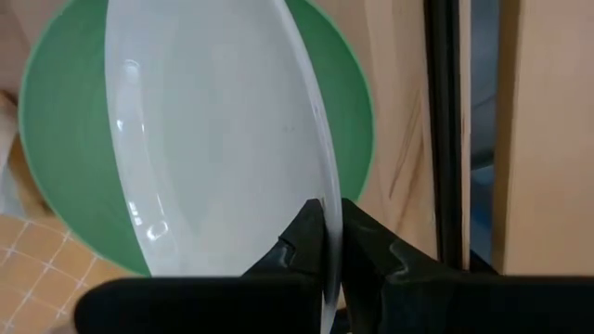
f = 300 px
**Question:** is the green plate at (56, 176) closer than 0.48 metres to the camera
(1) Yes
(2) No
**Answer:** (1) Yes

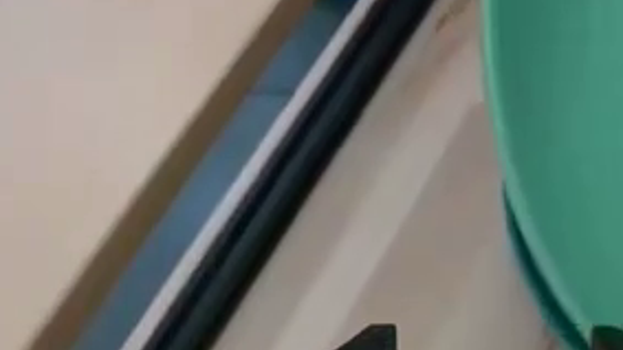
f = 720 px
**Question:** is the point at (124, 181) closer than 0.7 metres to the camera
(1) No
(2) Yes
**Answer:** (2) Yes

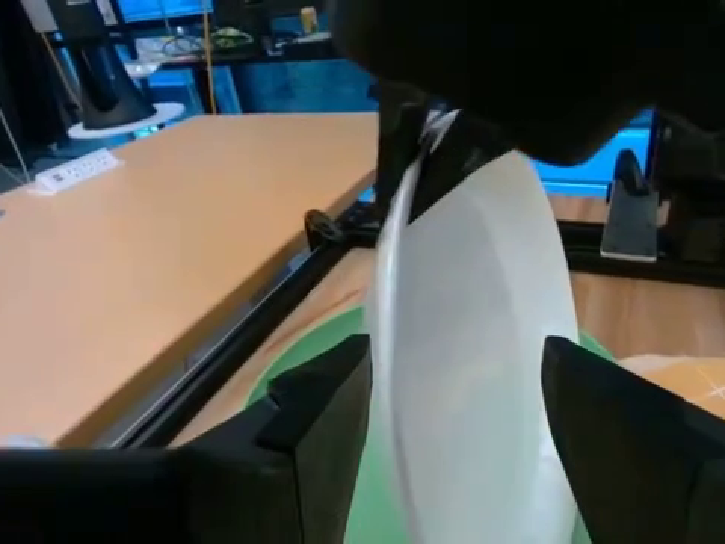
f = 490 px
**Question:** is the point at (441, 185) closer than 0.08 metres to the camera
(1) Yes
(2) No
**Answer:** (2) No

